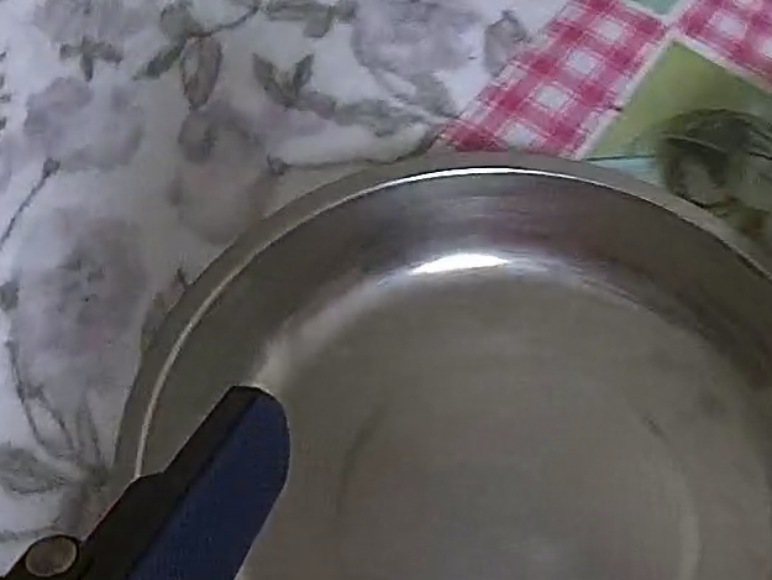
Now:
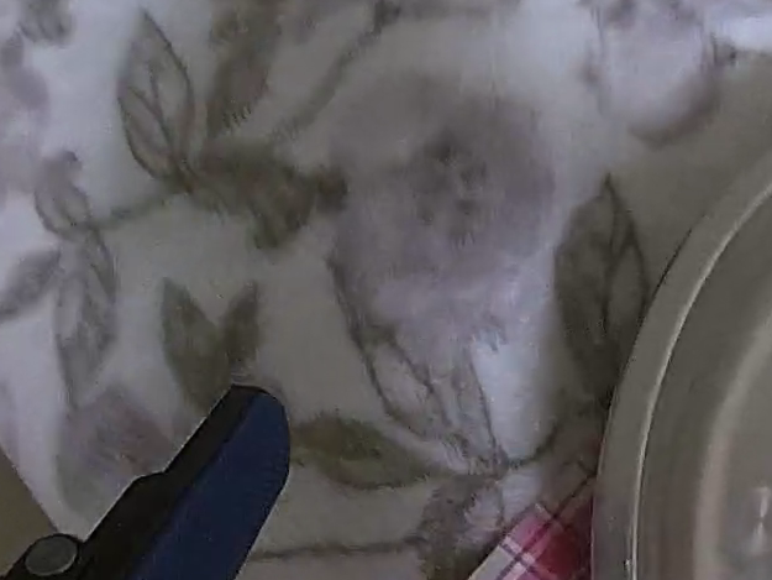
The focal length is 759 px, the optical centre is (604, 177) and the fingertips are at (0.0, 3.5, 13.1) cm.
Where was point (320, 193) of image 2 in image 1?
[3, 298]
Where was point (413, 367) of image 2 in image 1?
[52, 411]
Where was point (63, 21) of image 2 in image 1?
out of view
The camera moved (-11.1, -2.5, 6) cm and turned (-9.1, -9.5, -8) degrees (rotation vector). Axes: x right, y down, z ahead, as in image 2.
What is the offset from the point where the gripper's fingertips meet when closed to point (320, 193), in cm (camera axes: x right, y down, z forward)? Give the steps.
Same point in image 1: (3, 298)
Lens distortion: too large to triangulate
Depth ≈ 18.6 cm
Right of the camera ≈ -7.3 cm
Down from the camera ≈ 0.4 cm
From the fingertips = (right, down, depth) − fingertips = (-7.3, 0.4, 18.6) − (0.0, 3.5, 13.1) = (-7.3, -3.1, 5.5) cm
Is that point where the fingertips would close? no
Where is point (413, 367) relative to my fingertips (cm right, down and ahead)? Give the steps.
Same point in image 1: (52, 411)
Lens distortion: too large to triangulate
Depth ≈ 17.1 cm
Right of the camera ≈ -4.5 cm
Down from the camera ≈ 4.5 cm
From the fingertips = (right, down, depth) − fingertips = (-4.5, 4.5, 17.1) − (0.0, 3.5, 13.1) = (-4.5, 1.0, 4.0) cm
Is that point where the fingertips would close? no
